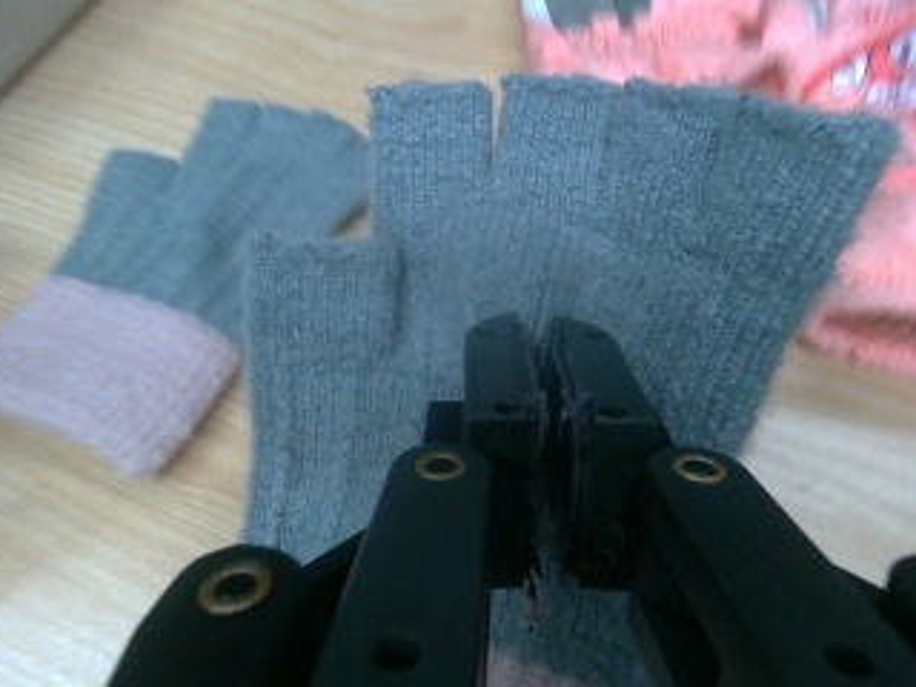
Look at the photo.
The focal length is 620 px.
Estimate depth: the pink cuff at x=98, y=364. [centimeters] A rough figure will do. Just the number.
20

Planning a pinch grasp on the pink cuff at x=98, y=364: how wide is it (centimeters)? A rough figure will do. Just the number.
5

